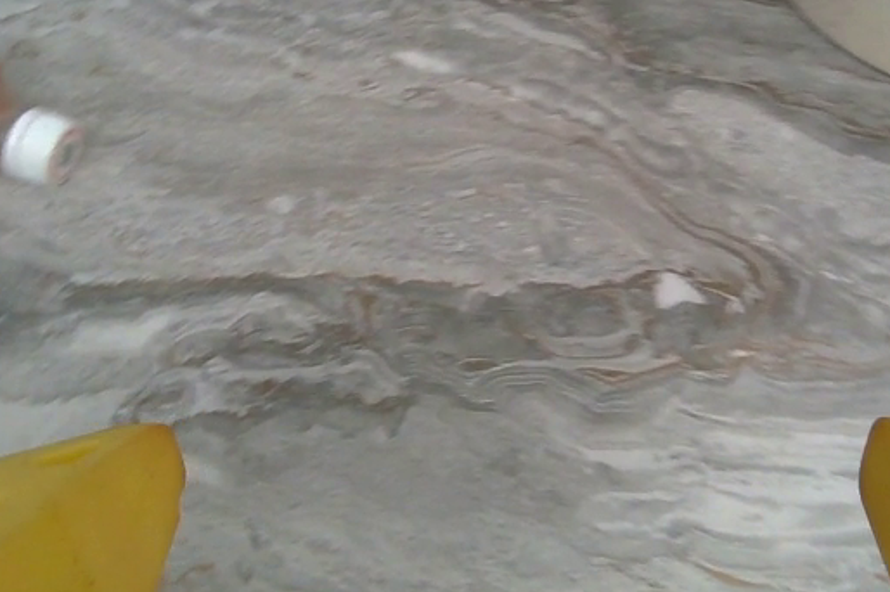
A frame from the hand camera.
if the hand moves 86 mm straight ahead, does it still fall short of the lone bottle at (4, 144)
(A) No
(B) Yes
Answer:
(B)
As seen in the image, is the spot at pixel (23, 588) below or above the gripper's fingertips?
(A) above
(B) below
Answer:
(B)
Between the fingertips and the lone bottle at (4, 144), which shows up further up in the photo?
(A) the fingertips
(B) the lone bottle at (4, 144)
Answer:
(B)
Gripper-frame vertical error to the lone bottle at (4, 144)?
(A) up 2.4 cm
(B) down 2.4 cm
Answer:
(B)
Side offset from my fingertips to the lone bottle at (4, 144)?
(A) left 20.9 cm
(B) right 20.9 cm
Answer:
(A)
